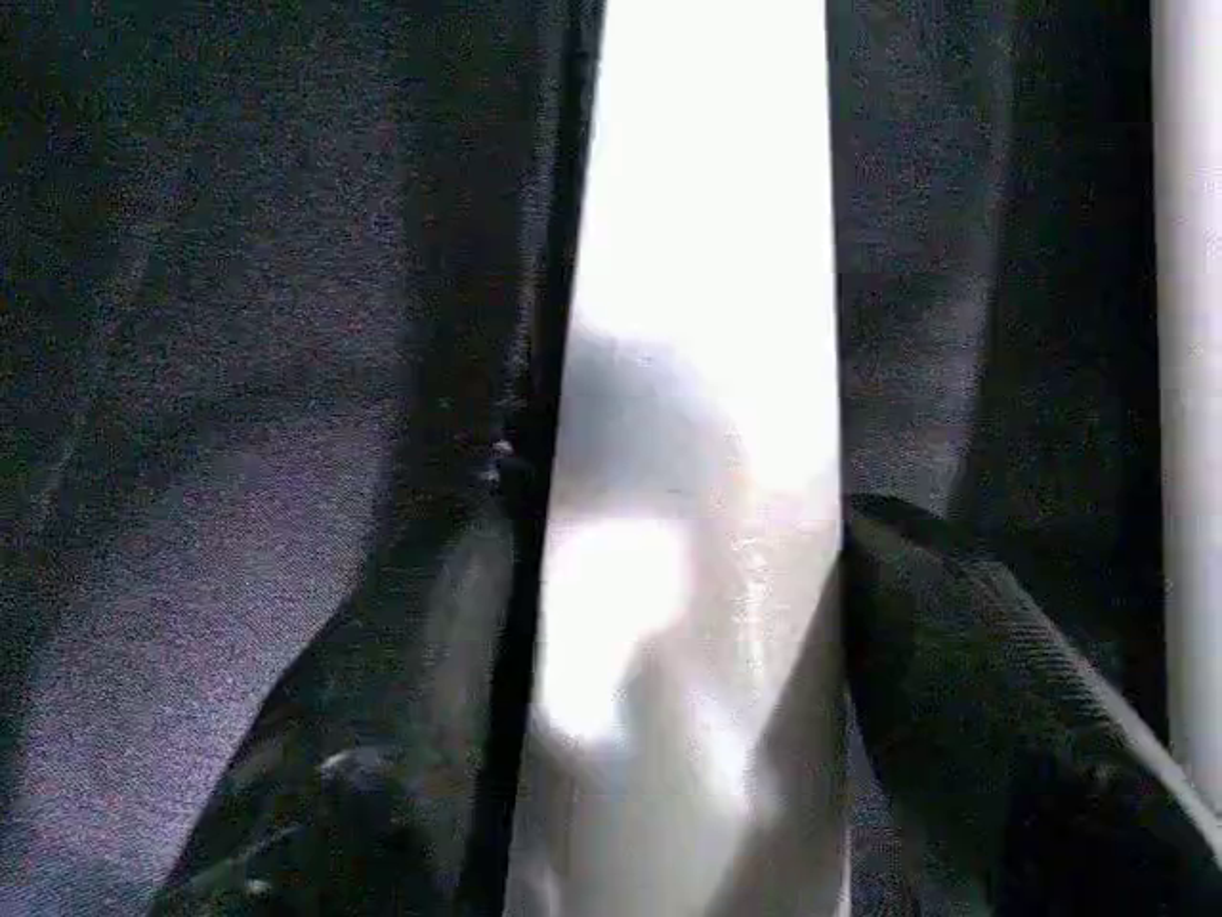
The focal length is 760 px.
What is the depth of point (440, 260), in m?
0.12
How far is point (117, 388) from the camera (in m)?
0.12
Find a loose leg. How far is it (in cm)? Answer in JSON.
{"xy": [695, 289], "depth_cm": 9.6}
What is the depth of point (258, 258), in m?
0.12
